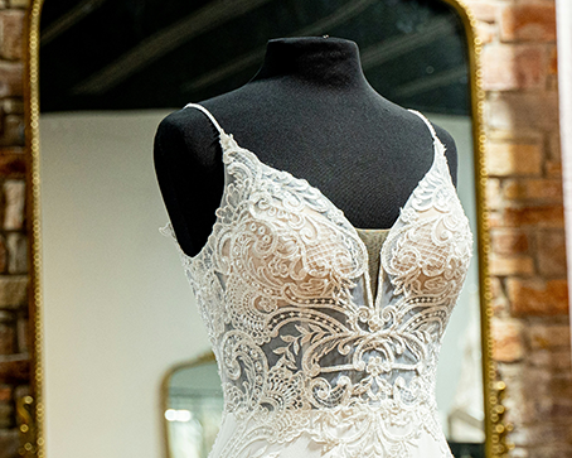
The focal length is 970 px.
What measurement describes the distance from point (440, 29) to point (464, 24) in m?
0.06

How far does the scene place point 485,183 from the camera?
2.41 metres

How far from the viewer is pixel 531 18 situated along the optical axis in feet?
8.37

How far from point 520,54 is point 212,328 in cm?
151

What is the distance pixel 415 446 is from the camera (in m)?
1.28

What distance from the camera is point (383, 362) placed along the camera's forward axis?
128 cm

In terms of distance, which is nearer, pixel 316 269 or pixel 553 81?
pixel 316 269

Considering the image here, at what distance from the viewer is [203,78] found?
7.28ft

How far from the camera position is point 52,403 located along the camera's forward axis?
2.10 m

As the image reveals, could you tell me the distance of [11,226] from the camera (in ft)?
7.15

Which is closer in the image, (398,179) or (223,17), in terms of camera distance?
(398,179)

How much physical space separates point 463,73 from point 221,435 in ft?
4.58

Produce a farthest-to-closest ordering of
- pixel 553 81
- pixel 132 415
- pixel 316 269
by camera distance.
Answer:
pixel 553 81
pixel 132 415
pixel 316 269

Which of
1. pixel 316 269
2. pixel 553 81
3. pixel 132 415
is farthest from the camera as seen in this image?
pixel 553 81

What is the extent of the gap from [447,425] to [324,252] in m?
1.21

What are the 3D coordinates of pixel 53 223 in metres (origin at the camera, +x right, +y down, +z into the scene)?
(-0.51, -0.01, 2.12)

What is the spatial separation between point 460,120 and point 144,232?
0.84m

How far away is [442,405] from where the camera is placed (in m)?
2.32

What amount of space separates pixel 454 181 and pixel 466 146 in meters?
0.93

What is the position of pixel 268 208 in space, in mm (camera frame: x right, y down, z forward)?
(-22, -26, 1260)

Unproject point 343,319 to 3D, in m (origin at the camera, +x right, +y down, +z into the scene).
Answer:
(0.08, 0.12, 1.28)

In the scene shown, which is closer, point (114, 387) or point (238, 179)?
point (238, 179)

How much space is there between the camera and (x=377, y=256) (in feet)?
4.27
